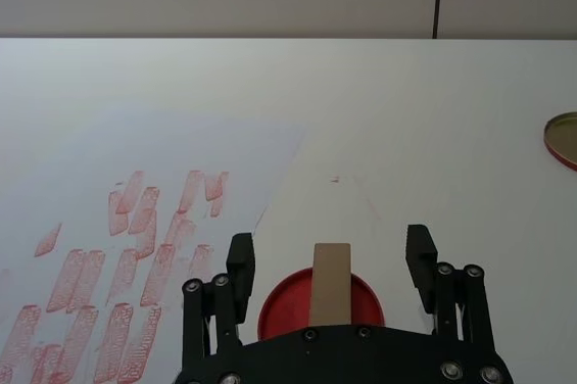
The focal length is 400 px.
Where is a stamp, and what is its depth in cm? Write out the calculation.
Location: (331, 280)
Opposite edges: (311, 284), (350, 284)
Apparent span = 350 - 311 = 39 px
Actual span: about 1.4 cm
Distance = focal length * actual span / apparent span = 400 * 1.4 / 39 = 14.4 cm
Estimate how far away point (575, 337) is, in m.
0.20
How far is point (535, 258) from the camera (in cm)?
23.7
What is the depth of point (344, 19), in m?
0.45
